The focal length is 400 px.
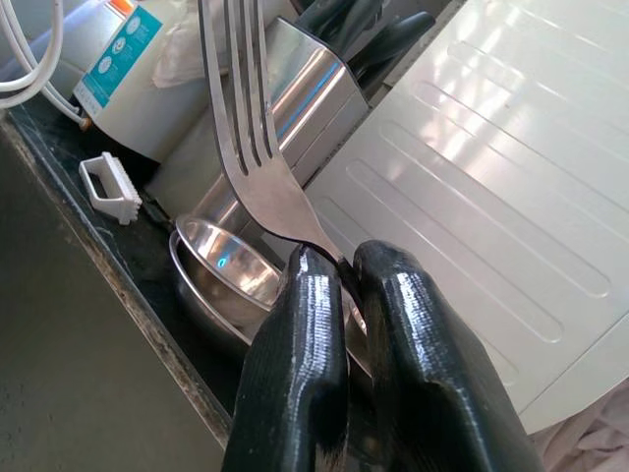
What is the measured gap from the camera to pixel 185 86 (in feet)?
1.279

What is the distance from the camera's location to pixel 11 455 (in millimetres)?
265

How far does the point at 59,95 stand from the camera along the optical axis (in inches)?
15.04

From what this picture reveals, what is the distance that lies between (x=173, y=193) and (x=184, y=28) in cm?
15.3

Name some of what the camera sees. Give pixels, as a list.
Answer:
- fork (257,163)

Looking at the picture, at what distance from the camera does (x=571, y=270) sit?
0.432m

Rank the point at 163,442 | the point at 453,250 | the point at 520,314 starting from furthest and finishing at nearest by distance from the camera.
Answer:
the point at 453,250, the point at 520,314, the point at 163,442

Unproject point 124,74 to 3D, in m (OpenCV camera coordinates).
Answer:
(-0.186, -0.153, 0.378)

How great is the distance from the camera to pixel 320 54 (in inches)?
14.44

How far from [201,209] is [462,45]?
387mm

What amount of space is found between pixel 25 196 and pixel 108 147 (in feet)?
0.418

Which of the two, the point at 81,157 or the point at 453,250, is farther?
the point at 453,250

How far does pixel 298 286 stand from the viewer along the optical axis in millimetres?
71

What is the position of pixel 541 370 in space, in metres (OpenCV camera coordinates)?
(0.246, 0.151, 0.416)

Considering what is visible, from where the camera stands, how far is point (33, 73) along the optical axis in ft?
0.973

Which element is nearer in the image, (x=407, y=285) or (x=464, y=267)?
(x=407, y=285)

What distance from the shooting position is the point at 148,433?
0.231 m
